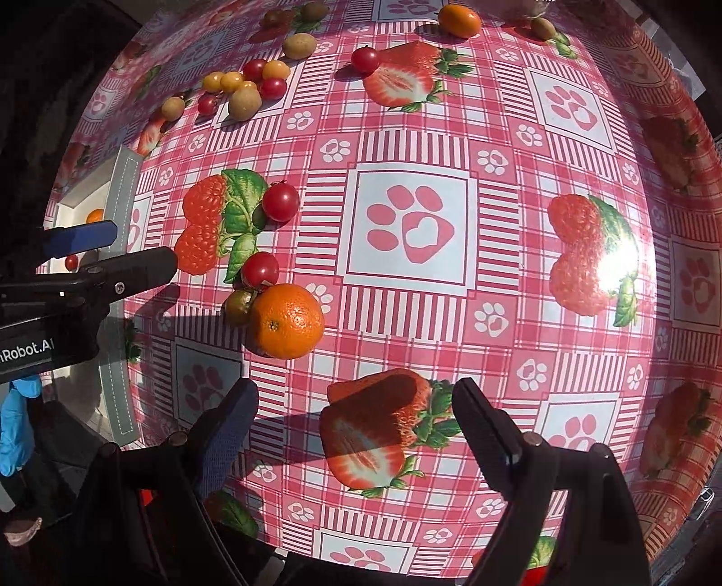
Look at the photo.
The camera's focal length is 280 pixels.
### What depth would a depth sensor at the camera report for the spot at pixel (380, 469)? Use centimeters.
~14.7 centimetres.

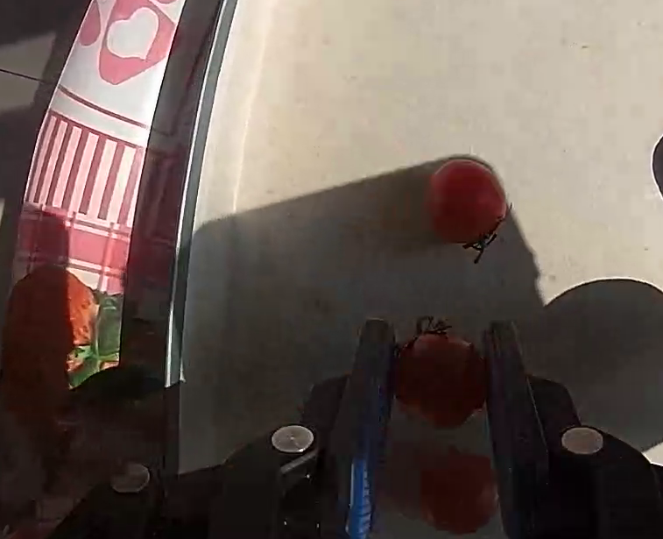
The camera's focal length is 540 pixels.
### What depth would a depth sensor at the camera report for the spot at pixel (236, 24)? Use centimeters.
~13.6 centimetres.

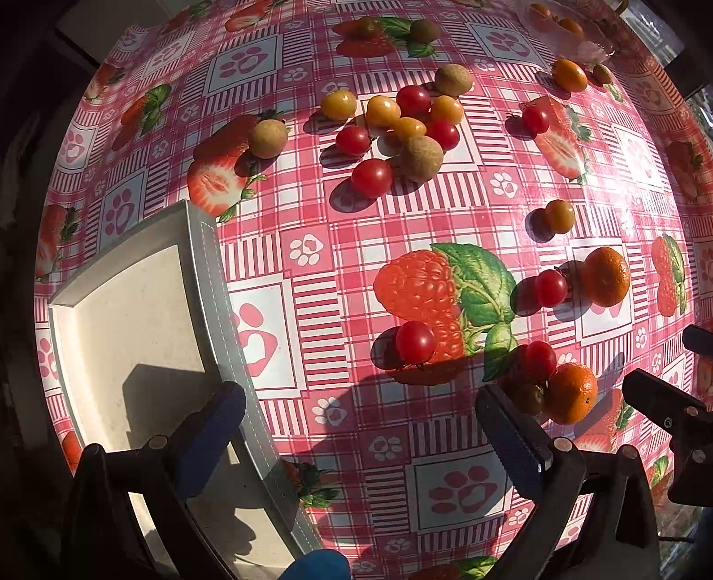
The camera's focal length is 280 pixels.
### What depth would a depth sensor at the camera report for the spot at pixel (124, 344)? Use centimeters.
~16.1 centimetres.

